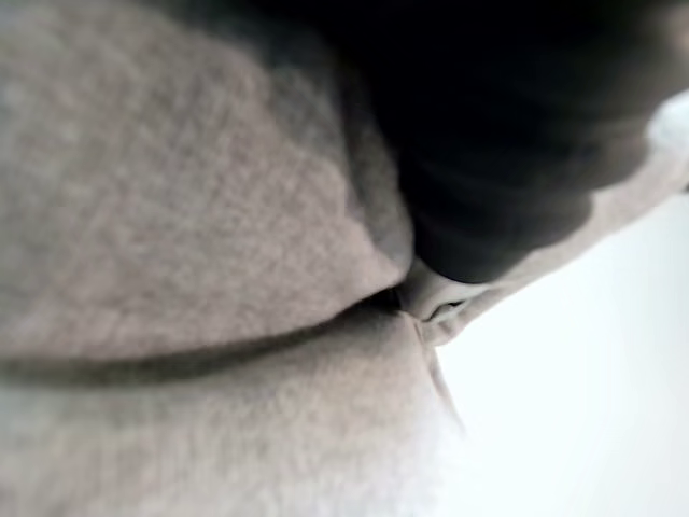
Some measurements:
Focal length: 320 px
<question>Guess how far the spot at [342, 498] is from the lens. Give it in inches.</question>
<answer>Looks like 2.8 inches.</answer>
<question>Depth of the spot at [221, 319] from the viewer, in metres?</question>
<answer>It's roughly 0.064 metres from the lens.</answer>
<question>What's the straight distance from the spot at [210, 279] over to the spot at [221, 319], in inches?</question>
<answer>Estimated: 0.4 inches.</answer>
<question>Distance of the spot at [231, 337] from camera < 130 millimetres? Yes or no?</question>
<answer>yes</answer>
